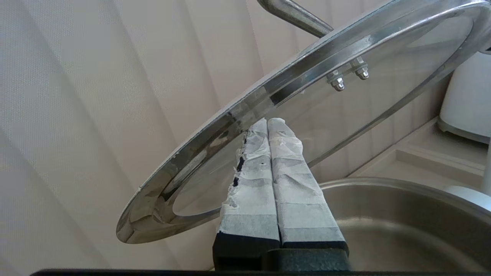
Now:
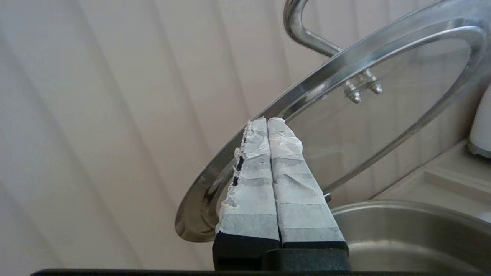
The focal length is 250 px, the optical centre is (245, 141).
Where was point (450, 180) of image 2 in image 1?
[421, 157]
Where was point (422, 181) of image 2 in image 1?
[394, 159]
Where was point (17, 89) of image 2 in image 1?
out of view
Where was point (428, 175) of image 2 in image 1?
[400, 153]
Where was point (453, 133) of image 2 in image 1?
[425, 112]
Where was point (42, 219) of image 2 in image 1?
out of view
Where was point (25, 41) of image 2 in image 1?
out of view
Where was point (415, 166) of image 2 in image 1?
[388, 144]
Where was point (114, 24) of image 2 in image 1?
out of view
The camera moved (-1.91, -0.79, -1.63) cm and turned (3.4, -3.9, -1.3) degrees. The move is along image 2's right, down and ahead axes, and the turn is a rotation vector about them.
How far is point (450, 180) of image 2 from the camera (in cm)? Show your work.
Same point in image 1: (421, 157)
Lens distortion: small
With the camera's turn undone = (421, 157) rotated by (-3.4, 3.9, 1.3) degrees = (448, 178)
Disparity in x = 448 - 450 = -2 px, too small to triangulate
Estimated depth: about 51.8 cm
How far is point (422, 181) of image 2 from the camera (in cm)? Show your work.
Same point in image 1: (394, 159)
Lens distortion: small
With the camera's turn undone = (394, 159) rotated by (-3.4, 3.9, 1.3) degrees = (419, 179)
Disparity in x = 419 - 422 = -3 px, too small to triangulate
Estimated depth: about 56.3 cm
